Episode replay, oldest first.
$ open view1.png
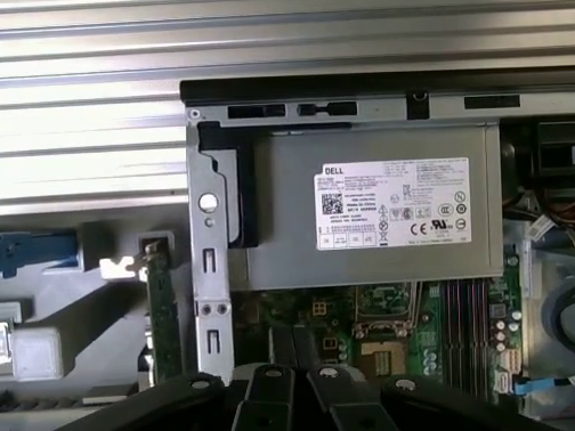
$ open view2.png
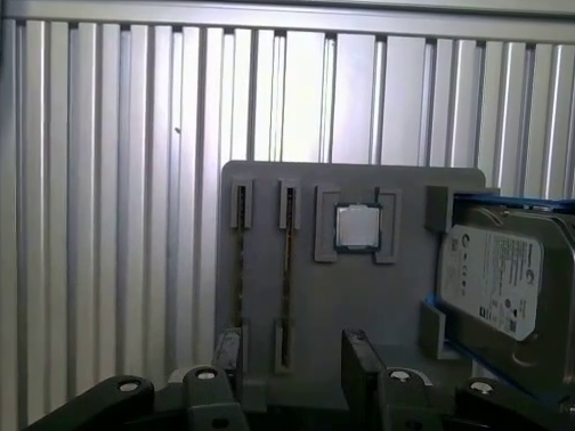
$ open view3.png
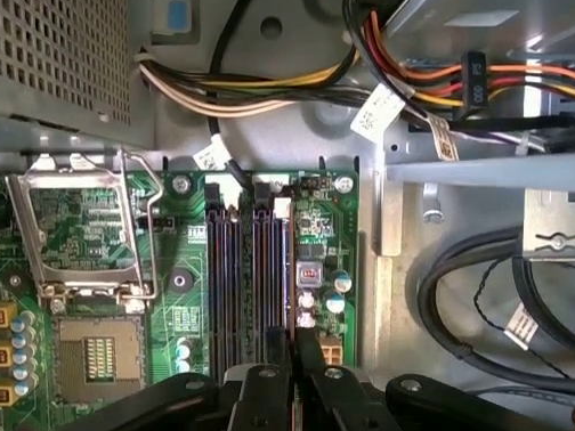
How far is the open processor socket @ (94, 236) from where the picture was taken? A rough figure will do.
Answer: approx. 20cm
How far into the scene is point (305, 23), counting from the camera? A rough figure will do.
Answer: approx. 20cm
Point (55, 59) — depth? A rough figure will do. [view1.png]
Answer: approx. 36cm
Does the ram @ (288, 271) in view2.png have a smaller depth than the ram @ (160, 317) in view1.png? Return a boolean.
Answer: false
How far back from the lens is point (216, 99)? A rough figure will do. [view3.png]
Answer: approx. 19cm
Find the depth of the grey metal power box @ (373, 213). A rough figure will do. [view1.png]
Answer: approx. 23cm
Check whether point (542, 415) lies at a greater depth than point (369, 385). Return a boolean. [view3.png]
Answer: true
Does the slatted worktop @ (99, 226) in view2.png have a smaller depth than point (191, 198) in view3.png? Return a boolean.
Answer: false
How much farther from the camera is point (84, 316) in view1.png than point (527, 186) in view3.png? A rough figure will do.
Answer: 18cm
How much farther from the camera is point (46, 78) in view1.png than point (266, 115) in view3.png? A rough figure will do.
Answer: 16cm
